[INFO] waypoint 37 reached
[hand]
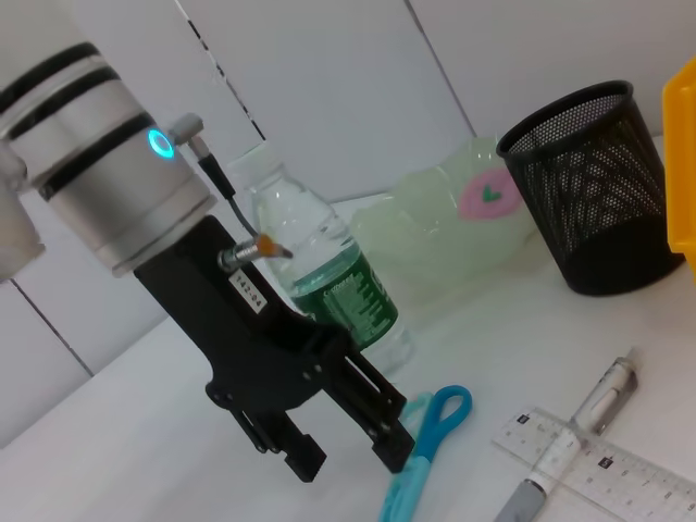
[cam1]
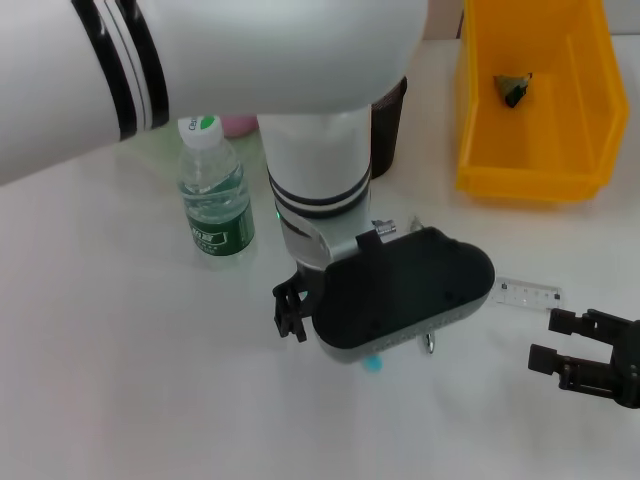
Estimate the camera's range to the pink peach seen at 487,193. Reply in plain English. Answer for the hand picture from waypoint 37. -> Maybe 53.1 cm.
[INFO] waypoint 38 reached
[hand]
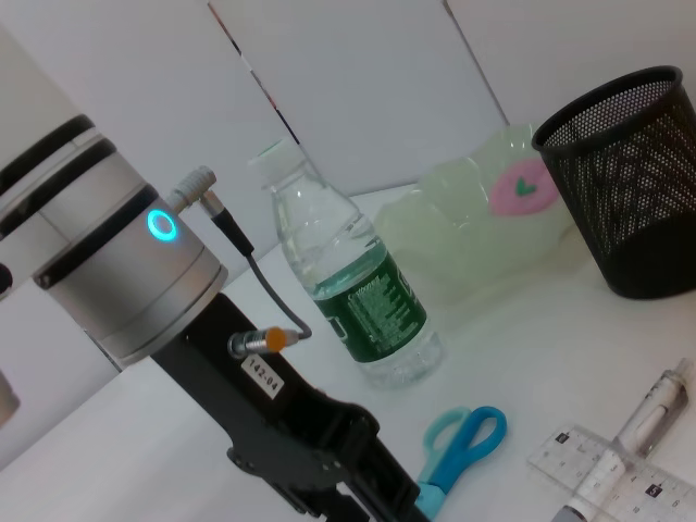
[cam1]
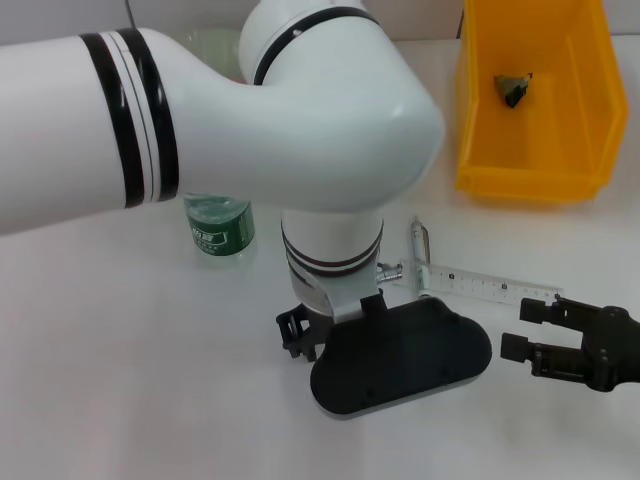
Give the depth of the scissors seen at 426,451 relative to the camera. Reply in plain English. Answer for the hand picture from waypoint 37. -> It's roughly 35.2 cm from the lens.
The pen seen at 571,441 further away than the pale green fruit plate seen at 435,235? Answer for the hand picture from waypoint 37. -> nope
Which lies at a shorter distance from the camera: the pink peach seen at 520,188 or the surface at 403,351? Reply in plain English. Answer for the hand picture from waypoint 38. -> The surface at 403,351, it seems.
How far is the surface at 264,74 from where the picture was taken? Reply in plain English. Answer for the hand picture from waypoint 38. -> Depth: 94.5 cm.
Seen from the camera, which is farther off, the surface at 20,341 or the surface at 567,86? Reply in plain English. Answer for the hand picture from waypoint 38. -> The surface at 20,341, it's more distant.
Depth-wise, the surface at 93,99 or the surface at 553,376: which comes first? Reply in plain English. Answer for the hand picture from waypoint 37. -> Closer: the surface at 93,99
